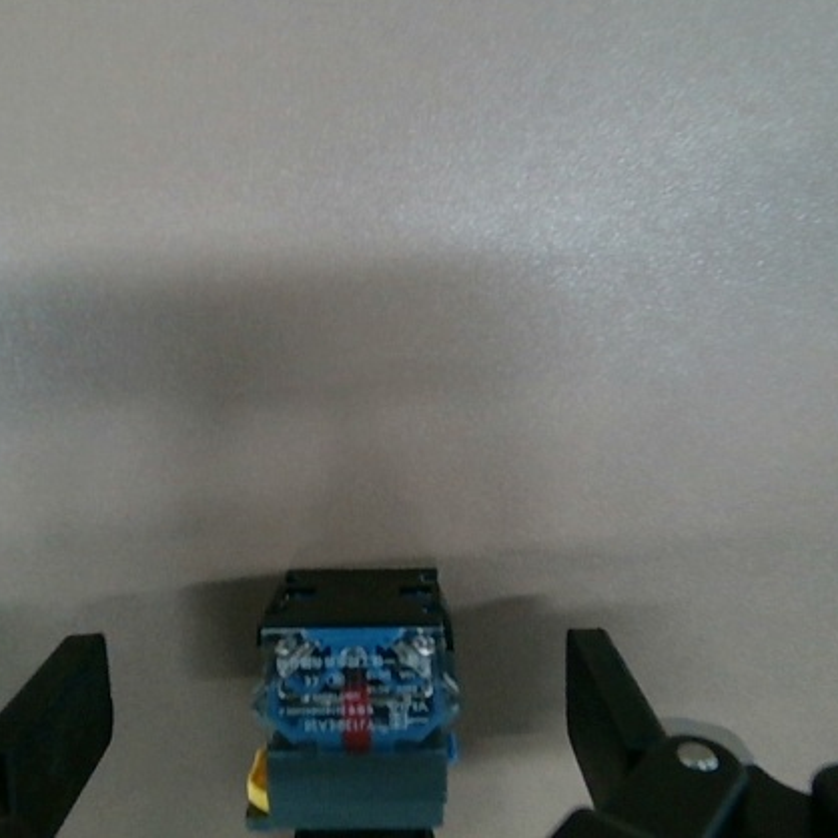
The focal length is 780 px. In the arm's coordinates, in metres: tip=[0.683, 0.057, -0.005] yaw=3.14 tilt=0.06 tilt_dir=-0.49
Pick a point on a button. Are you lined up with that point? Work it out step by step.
Button: pixel (349, 706)
Going straight down, the gripper lands at: (338, 642)
Gap right in the image ≈ 0.005 m
Gap up in the image ≈ 0.002 m
Image right, in the arm's axes = (cos(yaw), sin(yaw)) = (cos(3.14), sin(3.14)) = (-1.000, 0.002)
Image up, in the arm's axes = (-sin(yaw), cos(yaw)) = (-0.002, -1.000)
Move = gap right × image right + gap up × image up = 0.005 × (-1.000, 0.002) + 0.002 × (-0.002, -1.000) = (-0.005, -0.002) m
Target = tip + move = (0.683, 0.057) + (-0.005, -0.002) = (0.678, 0.055) m
Distance to move = √((-0.005)² + (-0.002)²) = 0.005 m
Lined up (within 0.02 m)? 0.005 < 0.02, so yes
